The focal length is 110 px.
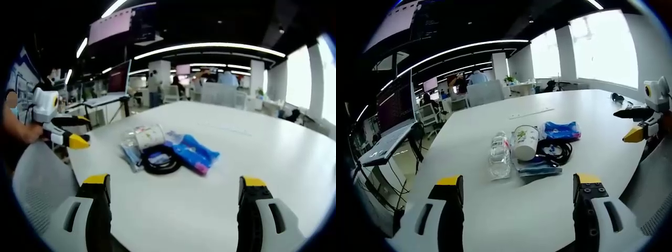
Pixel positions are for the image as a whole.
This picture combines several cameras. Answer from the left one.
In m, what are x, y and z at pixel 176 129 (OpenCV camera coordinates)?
(0.013, 0.004, 0.519)

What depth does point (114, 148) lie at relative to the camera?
35.8 centimetres

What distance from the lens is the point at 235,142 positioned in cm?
38.7

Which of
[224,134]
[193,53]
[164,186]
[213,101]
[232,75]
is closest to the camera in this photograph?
[164,186]

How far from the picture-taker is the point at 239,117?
0.68m

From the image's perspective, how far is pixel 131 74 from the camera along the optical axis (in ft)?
16.71

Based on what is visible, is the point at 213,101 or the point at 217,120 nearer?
the point at 217,120

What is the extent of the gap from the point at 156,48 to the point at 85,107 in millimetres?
4090

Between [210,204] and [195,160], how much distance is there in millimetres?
124

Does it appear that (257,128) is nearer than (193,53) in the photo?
Yes

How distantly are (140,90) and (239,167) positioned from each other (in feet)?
15.23

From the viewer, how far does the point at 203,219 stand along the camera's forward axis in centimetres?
14.3

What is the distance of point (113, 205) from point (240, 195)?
8.81 inches

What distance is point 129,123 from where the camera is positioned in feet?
1.91

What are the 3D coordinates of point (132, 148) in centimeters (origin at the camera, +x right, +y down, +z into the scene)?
(-13.3, 6.5, 34.3)

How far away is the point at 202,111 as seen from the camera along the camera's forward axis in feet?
2.61

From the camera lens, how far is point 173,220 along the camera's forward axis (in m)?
0.15
